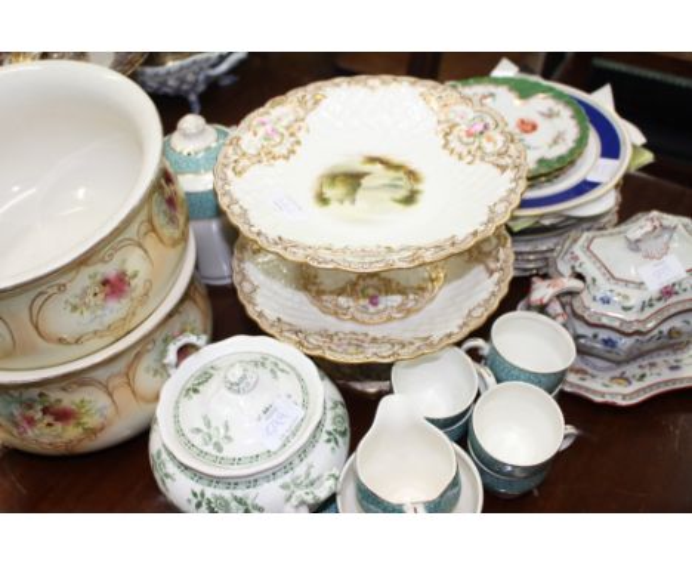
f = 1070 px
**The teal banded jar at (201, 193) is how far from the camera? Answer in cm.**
91.7 cm

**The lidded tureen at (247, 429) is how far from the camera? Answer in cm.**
75.8 cm

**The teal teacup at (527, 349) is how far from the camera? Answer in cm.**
90.1 cm

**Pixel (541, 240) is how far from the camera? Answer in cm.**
95.5 cm

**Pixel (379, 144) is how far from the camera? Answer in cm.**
90.5 cm

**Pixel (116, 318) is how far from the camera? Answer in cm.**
77.6 cm

